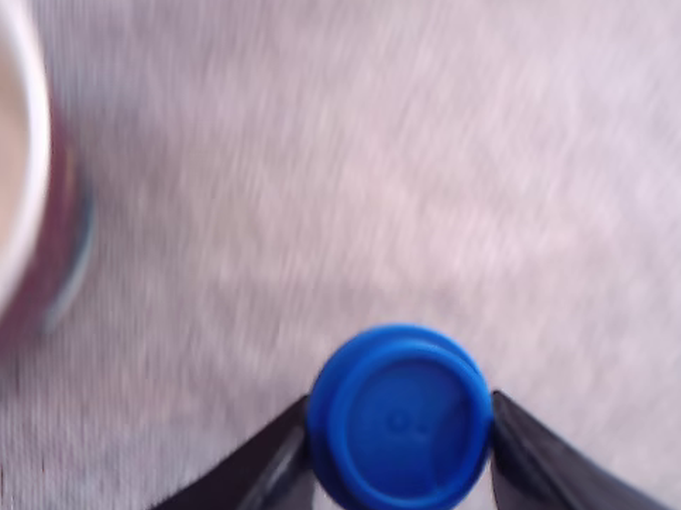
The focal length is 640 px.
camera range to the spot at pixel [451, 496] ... 108 mm
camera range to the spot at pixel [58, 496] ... 185 mm
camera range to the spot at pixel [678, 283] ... 243 mm
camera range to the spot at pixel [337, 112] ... 216 mm
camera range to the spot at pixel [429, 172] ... 222 mm
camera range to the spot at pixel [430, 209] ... 221 mm
